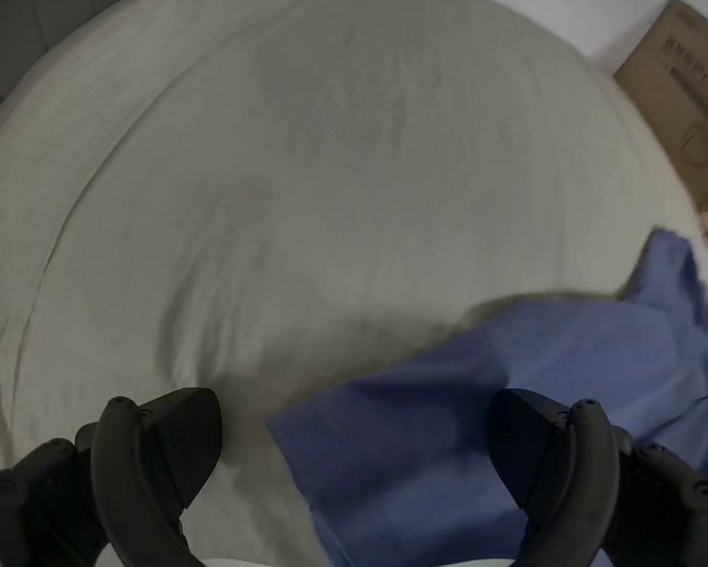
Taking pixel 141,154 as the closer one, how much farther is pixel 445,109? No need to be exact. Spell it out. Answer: four centimetres
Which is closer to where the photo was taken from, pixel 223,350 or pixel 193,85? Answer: pixel 223,350
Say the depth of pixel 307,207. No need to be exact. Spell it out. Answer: eleven centimetres
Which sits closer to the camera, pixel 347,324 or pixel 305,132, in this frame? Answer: pixel 347,324
